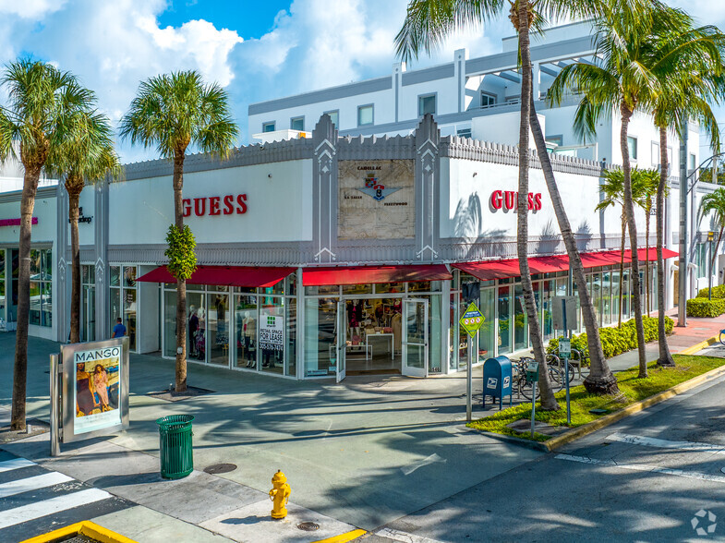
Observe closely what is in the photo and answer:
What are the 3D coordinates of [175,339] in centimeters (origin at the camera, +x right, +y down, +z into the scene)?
(-669, 242, 2250)

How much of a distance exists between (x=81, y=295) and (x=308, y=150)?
13.7 metres

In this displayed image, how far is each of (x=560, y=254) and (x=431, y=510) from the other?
56.4ft

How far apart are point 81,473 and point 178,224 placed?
26.6 feet

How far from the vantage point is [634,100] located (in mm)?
17453

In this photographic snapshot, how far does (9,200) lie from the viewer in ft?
94.1

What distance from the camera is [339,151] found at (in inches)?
734

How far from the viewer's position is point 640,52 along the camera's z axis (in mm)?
17422

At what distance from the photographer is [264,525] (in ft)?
30.0

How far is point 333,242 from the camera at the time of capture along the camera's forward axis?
18594 mm

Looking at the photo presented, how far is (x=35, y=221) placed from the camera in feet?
92.9

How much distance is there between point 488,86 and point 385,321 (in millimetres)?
28941

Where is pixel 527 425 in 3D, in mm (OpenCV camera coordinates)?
(3626, 3372, 13828)

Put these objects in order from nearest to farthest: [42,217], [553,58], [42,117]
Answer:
[42,117] < [42,217] < [553,58]

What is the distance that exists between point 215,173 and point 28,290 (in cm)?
779

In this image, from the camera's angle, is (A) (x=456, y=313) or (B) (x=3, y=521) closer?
(B) (x=3, y=521)

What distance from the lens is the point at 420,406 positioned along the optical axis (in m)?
15.8

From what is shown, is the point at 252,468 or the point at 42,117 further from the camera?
the point at 42,117

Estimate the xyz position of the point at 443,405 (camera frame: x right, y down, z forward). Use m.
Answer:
(2.05, 3.39, 15.88)

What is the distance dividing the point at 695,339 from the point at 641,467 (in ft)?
55.3

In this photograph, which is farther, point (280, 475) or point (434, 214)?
point (434, 214)

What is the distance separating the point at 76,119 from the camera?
561 inches

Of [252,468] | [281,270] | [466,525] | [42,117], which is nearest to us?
[466,525]
